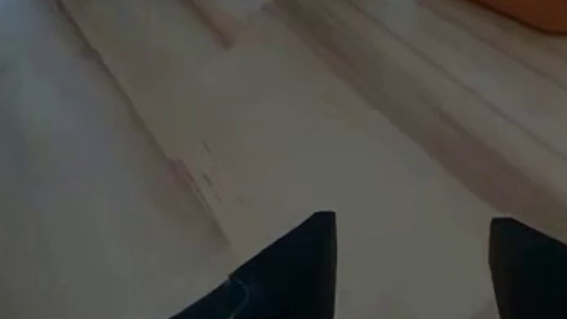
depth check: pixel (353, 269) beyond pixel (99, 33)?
no
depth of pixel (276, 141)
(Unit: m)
0.312 m
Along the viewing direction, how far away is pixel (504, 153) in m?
0.267 m
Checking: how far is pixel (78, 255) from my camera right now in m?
0.297 m
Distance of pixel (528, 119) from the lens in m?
0.277 m
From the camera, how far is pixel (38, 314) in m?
0.280 m
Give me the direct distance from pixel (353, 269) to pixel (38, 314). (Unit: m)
0.156 m
